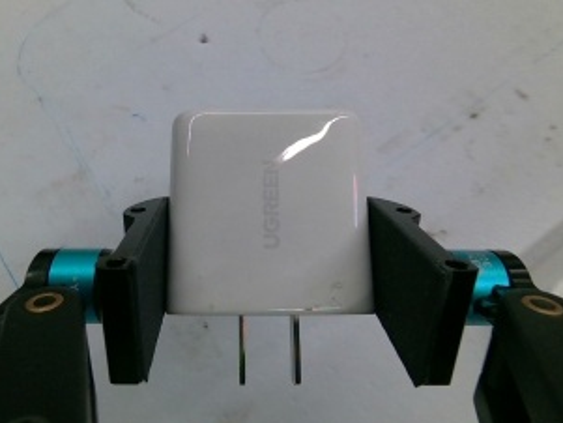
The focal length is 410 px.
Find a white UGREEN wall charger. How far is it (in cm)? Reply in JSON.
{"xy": [270, 257], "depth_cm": 9.8}
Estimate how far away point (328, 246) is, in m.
0.099
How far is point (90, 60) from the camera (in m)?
0.217
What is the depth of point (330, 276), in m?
0.098
